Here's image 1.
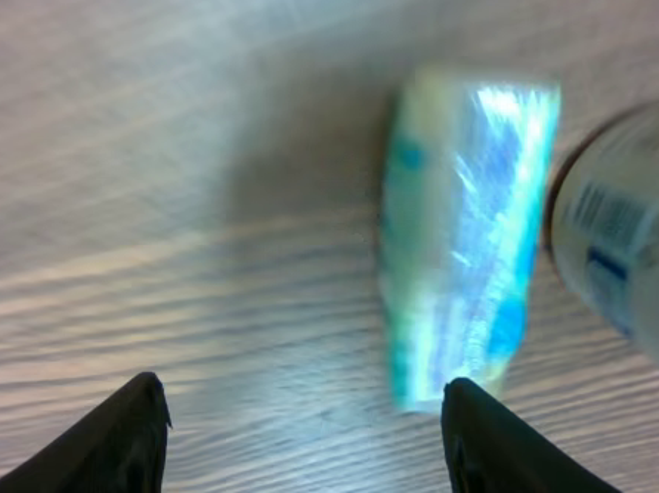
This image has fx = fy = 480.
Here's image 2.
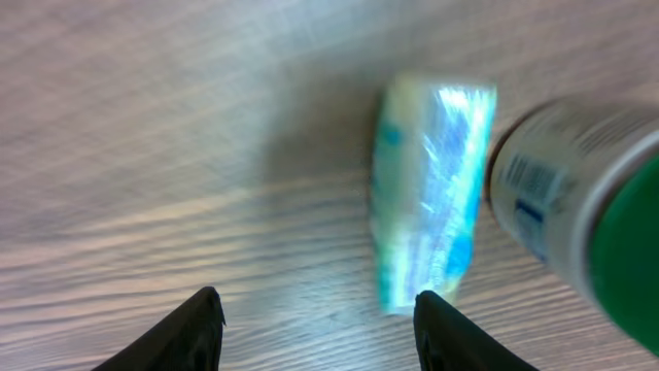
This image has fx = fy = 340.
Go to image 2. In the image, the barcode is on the right.
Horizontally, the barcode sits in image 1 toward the right.
